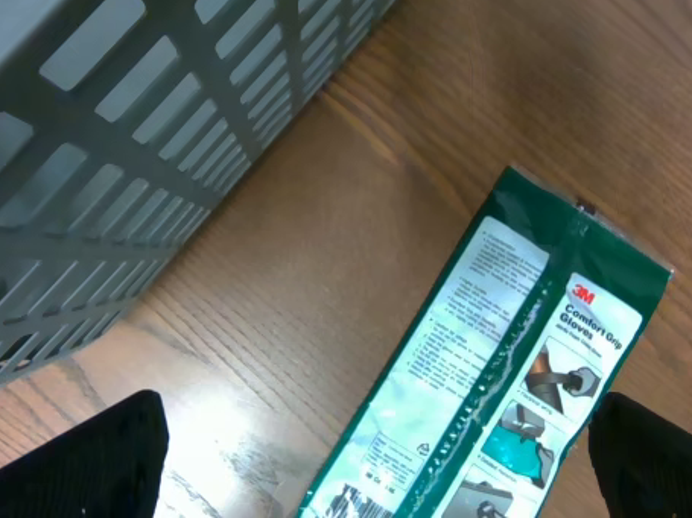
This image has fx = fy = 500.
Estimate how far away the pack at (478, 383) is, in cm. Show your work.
Actual size ~ 13.0 cm
Opposite edges: (403, 338), (573, 440)
Size in pixels = sqrt((573 - 403)**2 + (440 - 338)**2) = 198 px
Distance from the camera = focal length * actual size / size in pixels = 500 * 13.0 / 198 = 32.8 cm
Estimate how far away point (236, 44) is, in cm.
16.1
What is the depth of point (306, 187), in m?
0.342
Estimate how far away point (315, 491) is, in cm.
31.6
